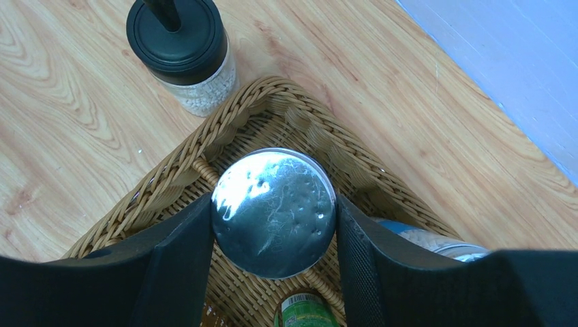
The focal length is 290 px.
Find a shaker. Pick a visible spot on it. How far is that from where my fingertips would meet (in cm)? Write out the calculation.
Where the fingertips would meet: pixel (274, 200), depth ≈ 14.9 cm
Shaker: pixel (273, 193), depth ≈ 11.7 cm
Forward = object depth − fingertip depth = 11.7 − 14.9 = -3.2 cm
Right of the fingertips ≈ 0.1 cm
Down from the fingertips ≈ -0.7 cm
Total distance = √(forward² + right² + down²) = √((-3.2)² + 0.1² + (-0.7)²) = 3.3 cm
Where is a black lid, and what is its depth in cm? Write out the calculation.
Location: (181, 54)
Edges: (129, 42), (226, 42)
Size in pixels = 226 − 129 = 97 px
Real size ≈ 6.2 cm
Distance from the camera = focal length × real size ÷ size in pixels = 290 × 6.2 ÷ 97 = 18.5 cm
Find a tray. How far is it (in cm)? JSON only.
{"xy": [271, 116], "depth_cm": 28.4}
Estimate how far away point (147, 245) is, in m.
0.081
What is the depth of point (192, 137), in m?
0.227
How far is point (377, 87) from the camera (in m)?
0.306
